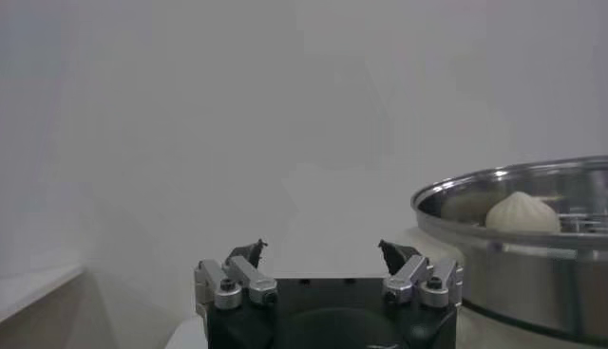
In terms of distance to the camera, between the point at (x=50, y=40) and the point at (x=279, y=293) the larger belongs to the point at (x=50, y=40).
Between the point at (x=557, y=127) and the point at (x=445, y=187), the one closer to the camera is the point at (x=445, y=187).
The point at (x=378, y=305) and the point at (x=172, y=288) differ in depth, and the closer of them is the point at (x=378, y=305).
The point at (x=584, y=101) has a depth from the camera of 0.67m.
